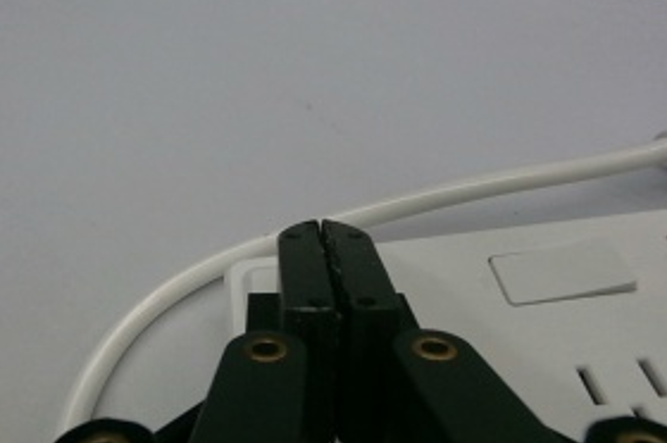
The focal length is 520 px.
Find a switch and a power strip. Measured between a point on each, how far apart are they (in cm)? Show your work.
Switch: pixel (575, 270), depth ~ 11.8 cm
Power strip: pixel (641, 339), depth ~ 10.7 cm
Offset across the image ~ 1.5 cm
Depth offset = 11.8 - 10.7 = 1.1 cm
Distance = sqrt(offset across the image**2 + depth offset**2) = sqrt(1.5**2 + 1.1**2) = 1.9 cm
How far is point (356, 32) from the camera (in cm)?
24.0
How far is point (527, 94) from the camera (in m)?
0.20
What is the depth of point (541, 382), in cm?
10.2
